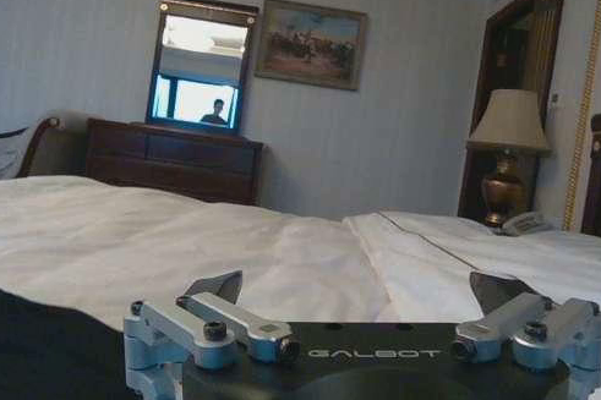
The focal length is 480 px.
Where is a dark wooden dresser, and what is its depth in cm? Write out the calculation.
Pixel: (213, 168)
Edges: (88, 150), (258, 174)
Span in pixels = √((258 - 88)² + (174 - 150)²) = 172 px
Actual span ≈ 111.5 cm
Distance from the camera = focal length × actual span / span in pixels = 480 × 111.5 / 172 = 311.2 cm
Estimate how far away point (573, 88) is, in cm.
238.8
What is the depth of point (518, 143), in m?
2.356
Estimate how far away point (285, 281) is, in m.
0.788
